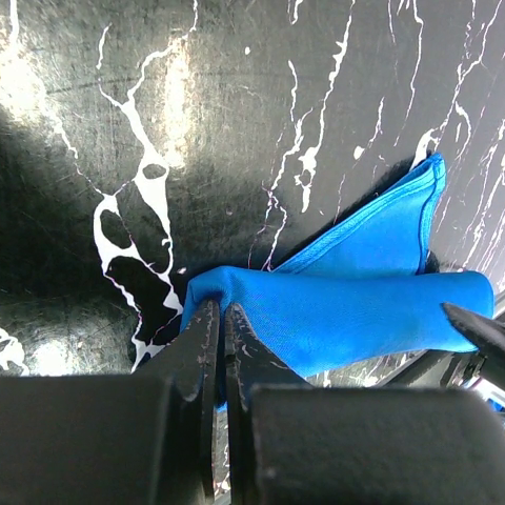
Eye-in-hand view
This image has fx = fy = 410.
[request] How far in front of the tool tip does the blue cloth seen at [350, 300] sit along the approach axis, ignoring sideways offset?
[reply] About 2.3 cm.
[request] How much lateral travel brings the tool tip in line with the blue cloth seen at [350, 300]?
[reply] Right: 5.6 cm.
